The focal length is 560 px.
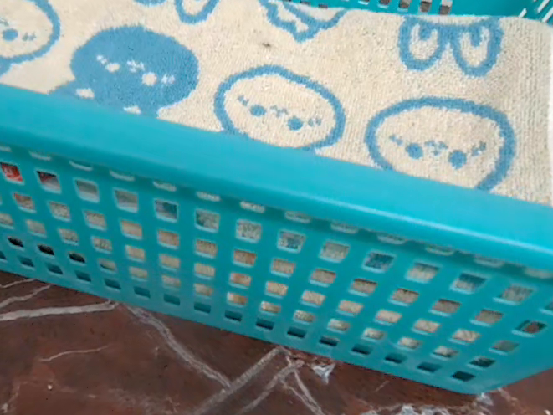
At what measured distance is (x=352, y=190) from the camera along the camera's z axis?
10.8 centimetres

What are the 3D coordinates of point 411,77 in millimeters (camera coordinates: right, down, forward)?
(51, -47, 233)

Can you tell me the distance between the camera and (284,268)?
156 mm

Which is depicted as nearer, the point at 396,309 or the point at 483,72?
the point at 396,309

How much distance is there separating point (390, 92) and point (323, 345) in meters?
0.098

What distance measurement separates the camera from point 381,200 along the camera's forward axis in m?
0.107

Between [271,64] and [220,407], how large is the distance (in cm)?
12.7

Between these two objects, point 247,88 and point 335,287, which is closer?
point 335,287

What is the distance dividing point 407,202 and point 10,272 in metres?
0.153

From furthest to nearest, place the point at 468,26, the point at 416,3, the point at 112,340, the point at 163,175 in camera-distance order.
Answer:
the point at 416,3 → the point at 468,26 → the point at 112,340 → the point at 163,175

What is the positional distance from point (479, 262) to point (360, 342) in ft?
0.197

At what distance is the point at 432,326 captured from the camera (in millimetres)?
167

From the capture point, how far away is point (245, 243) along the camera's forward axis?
5.66 inches

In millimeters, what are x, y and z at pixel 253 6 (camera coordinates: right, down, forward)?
(-12, -82, 250)

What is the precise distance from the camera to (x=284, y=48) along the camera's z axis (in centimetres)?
23.9

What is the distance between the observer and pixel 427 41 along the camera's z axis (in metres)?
0.240

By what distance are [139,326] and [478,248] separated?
13.1cm

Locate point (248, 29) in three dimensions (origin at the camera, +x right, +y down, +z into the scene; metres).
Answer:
(-0.013, -0.070, 0.241)

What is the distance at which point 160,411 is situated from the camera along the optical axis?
0.181 m

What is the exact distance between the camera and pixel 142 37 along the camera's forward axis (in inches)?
9.05

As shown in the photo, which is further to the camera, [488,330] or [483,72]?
[483,72]

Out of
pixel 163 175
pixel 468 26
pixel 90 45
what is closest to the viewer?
pixel 163 175

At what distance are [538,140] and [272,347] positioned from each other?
112 mm
